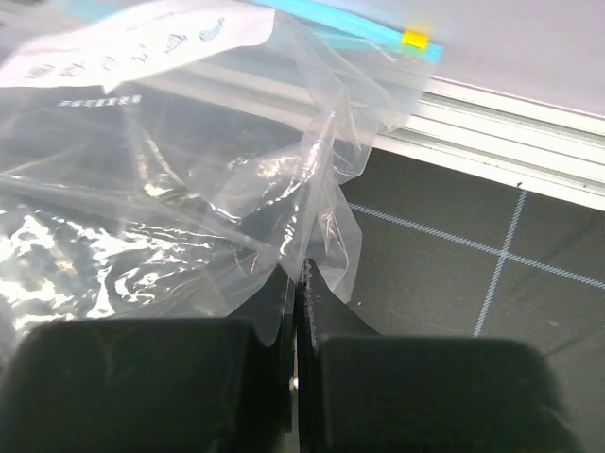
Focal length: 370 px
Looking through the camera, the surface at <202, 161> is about 21.7 cm away.
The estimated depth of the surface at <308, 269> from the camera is 13.0 cm.
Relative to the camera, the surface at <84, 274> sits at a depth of 21.3 cm.
